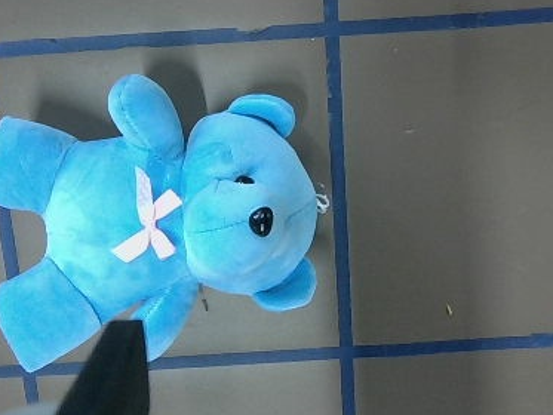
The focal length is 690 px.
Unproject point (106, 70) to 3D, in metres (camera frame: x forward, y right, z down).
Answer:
(0.467, -0.116, -0.094)

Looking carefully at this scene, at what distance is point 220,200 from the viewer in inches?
15.93

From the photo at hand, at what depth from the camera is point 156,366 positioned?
1.667 ft

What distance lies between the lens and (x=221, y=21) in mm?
459

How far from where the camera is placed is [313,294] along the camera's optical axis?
0.49 metres

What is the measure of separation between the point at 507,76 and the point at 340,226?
0.15 metres

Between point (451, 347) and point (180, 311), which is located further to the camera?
point (451, 347)

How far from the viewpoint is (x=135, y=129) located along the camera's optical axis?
411 millimetres

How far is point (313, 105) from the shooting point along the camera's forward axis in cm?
46.8

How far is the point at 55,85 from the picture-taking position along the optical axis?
1.544 ft

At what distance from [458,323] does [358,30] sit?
22.1cm

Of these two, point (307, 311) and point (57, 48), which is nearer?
point (57, 48)

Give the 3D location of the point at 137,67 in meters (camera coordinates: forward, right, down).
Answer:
(0.466, -0.095, -0.096)

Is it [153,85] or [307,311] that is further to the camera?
[307,311]

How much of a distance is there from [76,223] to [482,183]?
273mm

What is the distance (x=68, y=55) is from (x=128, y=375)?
37.8cm

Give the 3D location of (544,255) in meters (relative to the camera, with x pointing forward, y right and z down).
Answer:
(0.485, 0.191, 0.034)

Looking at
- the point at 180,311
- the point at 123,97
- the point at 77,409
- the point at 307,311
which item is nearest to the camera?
the point at 77,409

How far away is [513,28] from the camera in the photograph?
1.493 ft

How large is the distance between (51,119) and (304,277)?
0.20 meters

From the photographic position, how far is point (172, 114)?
0.43 m

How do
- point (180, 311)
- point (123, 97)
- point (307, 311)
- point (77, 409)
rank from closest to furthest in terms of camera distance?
point (77, 409), point (123, 97), point (180, 311), point (307, 311)

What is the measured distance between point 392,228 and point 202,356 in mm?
165
